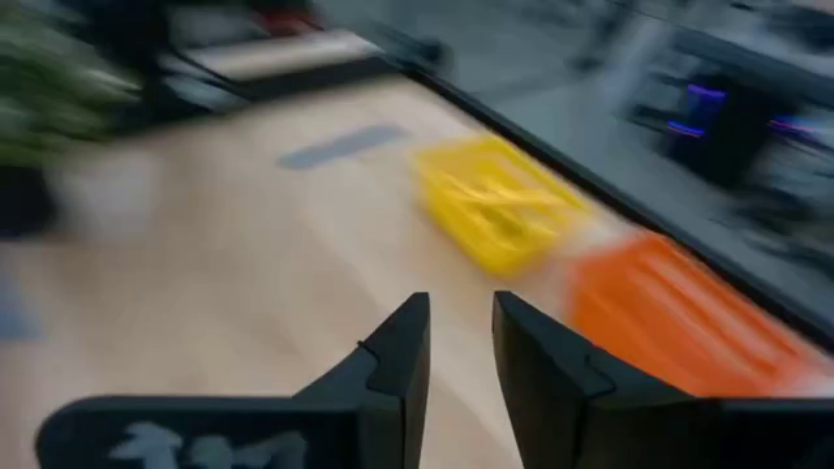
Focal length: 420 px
Question: A hand reaching in from which edge of the photo is less likely to knock the bushy green potted plant at <59, 93>, right or left?
Answer: right

Question: The bushy green potted plant at <59, 93> would end up on which side, right or left, if the picture were turned through 180°?
Answer: right

Question: Would pulling the orange tray at <656, 310> to the right bring it closer to the centre of the photo?
Answer: no

Question: If I flick the orange tray at <656, 310> sideways toward whichever left-or-right border of the image is closest, does it go right or left?
Answer: right

